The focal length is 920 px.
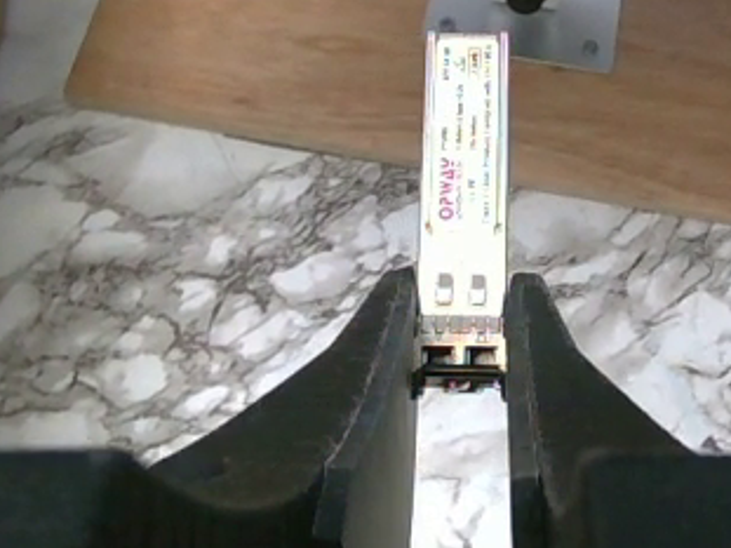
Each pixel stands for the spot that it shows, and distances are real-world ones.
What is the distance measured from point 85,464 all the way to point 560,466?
45mm

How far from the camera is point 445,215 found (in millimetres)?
138

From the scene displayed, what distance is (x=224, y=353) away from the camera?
1.493 ft

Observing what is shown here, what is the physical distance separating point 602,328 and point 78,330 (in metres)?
0.249

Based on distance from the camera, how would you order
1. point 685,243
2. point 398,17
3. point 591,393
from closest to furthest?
point 591,393 < point 685,243 < point 398,17

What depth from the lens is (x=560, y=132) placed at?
0.451 m

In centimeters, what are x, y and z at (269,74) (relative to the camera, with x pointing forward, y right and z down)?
(47.4, -4.8, -10.2)

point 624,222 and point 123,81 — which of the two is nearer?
point 624,222

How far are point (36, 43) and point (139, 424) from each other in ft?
0.686

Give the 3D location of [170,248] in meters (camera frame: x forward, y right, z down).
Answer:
(0.470, -0.093, -0.014)

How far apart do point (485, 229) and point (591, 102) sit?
0.340 meters

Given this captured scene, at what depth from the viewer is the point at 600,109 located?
452mm

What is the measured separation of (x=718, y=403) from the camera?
42.4 cm

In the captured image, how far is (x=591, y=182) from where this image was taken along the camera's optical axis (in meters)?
0.444

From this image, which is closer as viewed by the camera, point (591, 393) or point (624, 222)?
point (591, 393)

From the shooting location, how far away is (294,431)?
88mm

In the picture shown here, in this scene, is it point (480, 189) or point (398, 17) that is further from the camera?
point (398, 17)

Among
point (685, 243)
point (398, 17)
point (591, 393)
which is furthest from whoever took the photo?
point (398, 17)

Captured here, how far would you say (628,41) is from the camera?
459 millimetres

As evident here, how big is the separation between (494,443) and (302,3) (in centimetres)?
24.4

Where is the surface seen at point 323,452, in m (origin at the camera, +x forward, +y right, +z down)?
(0.083, -0.003, 0.015)

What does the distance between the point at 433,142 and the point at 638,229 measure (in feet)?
1.093

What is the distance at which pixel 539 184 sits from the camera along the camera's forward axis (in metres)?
0.448
